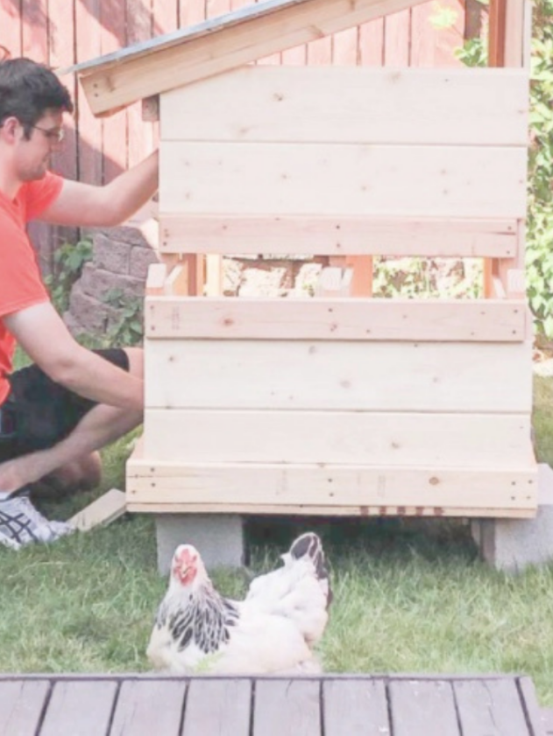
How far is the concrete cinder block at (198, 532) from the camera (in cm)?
420.3
